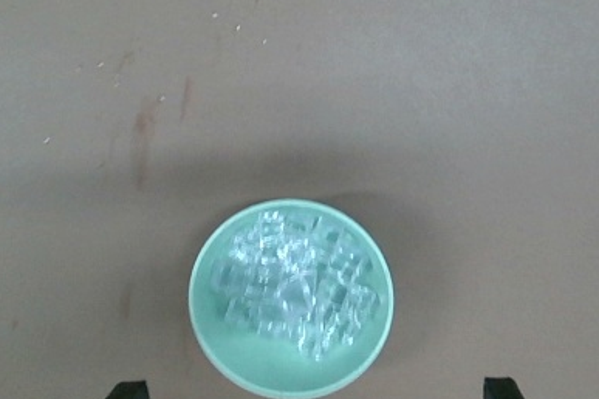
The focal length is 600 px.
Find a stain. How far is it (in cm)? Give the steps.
Position in the image: (144, 127)
Edge pixels: (137, 187), (148, 100)
Size in the image = √((148 − 137)² + (187 − 100)²) = 88 px
Real size ≈ 6.4 cm
Depth = focal length × real size / size in the image = 600 × 6.4 / 88 = 43.6 cm
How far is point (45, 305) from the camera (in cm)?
44.9
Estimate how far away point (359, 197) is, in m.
0.438
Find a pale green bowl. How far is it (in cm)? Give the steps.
Position in the image: (268, 367)
Edge pixels: (188, 300), (393, 300)
Size in the image = 393 − 188 = 205 px
Real size ≈ 13.5 cm
Depth = focal length × real size / size in the image = 600 × 13.5 / 205 = 39.5 cm
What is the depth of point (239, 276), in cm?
41.5
